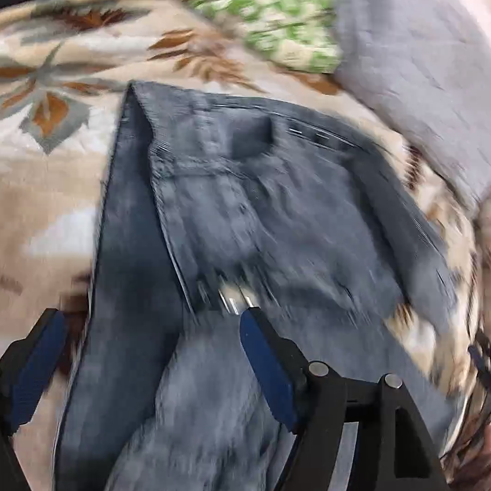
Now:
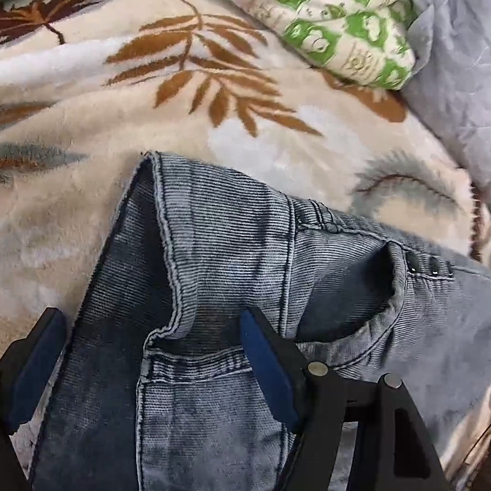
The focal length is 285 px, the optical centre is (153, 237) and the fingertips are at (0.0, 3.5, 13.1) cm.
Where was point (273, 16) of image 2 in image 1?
[238, 29]
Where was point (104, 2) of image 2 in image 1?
[137, 17]
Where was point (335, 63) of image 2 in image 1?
[278, 56]
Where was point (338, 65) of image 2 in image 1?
[280, 58]
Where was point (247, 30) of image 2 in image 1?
[222, 39]
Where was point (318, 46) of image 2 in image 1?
[266, 46]
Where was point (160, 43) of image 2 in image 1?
[174, 42]
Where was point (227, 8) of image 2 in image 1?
[210, 26]
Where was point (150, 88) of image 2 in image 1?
[170, 63]
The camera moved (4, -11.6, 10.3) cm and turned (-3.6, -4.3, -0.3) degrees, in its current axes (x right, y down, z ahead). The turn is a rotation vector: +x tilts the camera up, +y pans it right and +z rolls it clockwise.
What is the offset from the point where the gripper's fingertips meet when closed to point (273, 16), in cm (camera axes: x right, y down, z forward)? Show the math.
Same point in image 1: (238, 29)
Lens distortion: too large to triangulate
Depth by eye ≈ 15.7 cm
Right of the camera ≈ 9.4 cm
Down from the camera ≈ -17.1 cm
Offset = (right, down, depth) − fingertips = (9.4, -17.1, 15.7) − (0.0, 3.5, 13.1) = (9.4, -20.6, 2.6) cm
Would the fingertips close on that exact spot? no
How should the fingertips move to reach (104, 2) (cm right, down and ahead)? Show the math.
Same point in image 1: (137, 17)
Lens distortion: too large to triangulate
Depth by eye ≈ 16.2 cm
Right of the camera ≈ -3.7 cm
Down from the camera ≈ -18.2 cm
Offset = (right, down, depth) − fingertips = (-3.7, -18.2, 16.2) − (0.0, 3.5, 13.1) = (-3.7, -21.7, 3.1) cm
Would the fingertips close on that exact spot? no
